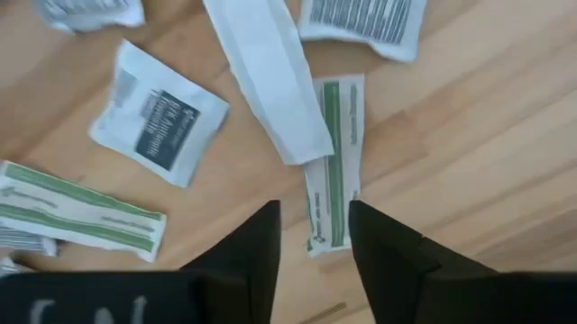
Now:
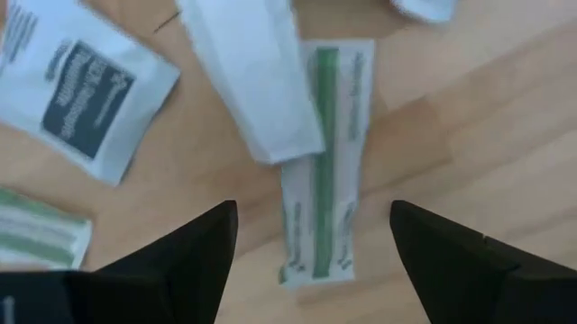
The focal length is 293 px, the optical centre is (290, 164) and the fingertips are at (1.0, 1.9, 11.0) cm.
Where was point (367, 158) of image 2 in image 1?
[365, 157]
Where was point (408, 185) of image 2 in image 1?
[396, 174]
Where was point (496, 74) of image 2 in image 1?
[451, 92]
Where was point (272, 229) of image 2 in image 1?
[301, 212]
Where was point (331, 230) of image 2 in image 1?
[343, 210]
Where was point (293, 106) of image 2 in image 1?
[310, 126]
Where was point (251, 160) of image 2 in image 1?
[282, 163]
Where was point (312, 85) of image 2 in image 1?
[322, 109]
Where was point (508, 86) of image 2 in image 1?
[461, 100]
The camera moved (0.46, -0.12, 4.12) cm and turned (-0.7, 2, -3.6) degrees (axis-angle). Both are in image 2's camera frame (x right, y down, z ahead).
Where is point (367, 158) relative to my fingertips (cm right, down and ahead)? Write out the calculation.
Match in image 1: (365, 157)
Lens distortion: small, but the parallax is too slight for a reliable depth
Estimated depth ≈ 10.2 cm
Right of the camera = (x − centre x) × depth ÷ focal length = (367 − 290) × 10.2 ÷ 293 = 2.7 cm
Down from the camera = (y − centre y) × depth ÷ focal length = (158 − 164) × 10.2 ÷ 293 = -0.2 cm
Offset = (right, down, depth) − fingertips = (2.7, -0.2, 10.2) − (1.0, 1.9, 11.0) = (1.7, -2.1, -0.8) cm
Between the fingers? no
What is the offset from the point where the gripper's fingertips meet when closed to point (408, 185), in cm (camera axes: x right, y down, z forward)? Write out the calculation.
Match in image 1: (396, 174)
Lens distortion: small
With the camera's turn undone = (396, 174) rotated by (0.7, -2, 3.6) degrees = (384, 177)
Parallax in x = 384 − 408 = -24 px
Pixels from centre = 384 − 290 = 94 px
Depth = (focal length × move right − pixels from centre × move ahead) ÷ parallax = (293 × 0.46 − 94 × 4.12) ÷ (-24) = (134.78 − 387.28) ÷ (-24) = -252.5 ÷ (-24) = 10.5 cm
Right of the camera = (x − centre x) × depth ÷ focal length = (408 − 290) × 10.5 ÷ 293 = 4.2 cm
Down from the camera = (y − centre y) × depth ÷ focal length = (185 − 164) × 10.5 ÷ 293 = 0.8 cm
Offset = (right, down, depth) − fingertips = (4.2, 0.8, 10.5) − (1.0, 1.9, 11.0) = (3.2, -1.1, -0.5) cm
Between the fingers? maybe
